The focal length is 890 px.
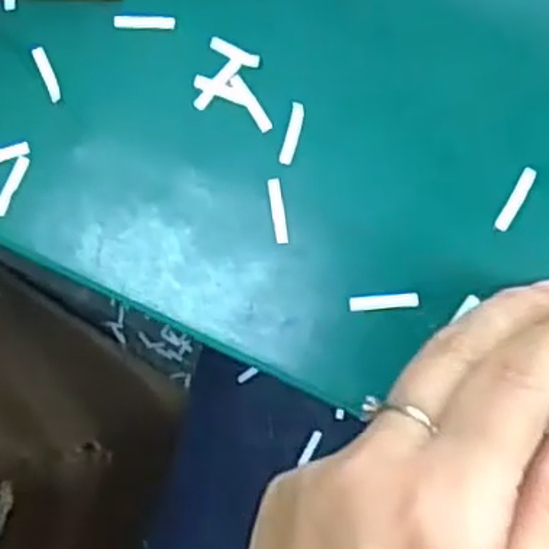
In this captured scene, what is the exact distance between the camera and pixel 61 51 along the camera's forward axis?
11.46 inches

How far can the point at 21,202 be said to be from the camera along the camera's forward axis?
0.290 metres

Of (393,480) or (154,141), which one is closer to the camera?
(393,480)

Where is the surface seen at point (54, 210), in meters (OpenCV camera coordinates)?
(-0.072, -0.021, 0.289)

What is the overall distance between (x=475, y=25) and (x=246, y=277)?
0.109 meters

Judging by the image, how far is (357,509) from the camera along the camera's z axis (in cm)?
21.9

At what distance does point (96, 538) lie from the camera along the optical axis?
668mm

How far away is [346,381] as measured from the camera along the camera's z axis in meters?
0.283

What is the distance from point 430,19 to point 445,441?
13.7 centimetres

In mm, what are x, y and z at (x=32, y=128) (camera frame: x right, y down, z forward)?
(-81, -49, 291)

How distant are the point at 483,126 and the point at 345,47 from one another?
5.1cm

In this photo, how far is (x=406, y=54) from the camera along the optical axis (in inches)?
11.21

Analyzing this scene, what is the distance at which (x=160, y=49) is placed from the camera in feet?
0.949

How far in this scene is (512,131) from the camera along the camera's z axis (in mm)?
281

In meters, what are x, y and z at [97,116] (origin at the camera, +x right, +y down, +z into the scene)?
(-0.059, -0.052, 0.290)

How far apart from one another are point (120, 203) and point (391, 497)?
13.1 centimetres

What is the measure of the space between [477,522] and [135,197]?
14.6cm

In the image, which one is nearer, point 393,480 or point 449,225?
point 393,480

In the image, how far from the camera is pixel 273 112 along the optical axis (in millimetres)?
286

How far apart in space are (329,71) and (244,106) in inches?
1.18
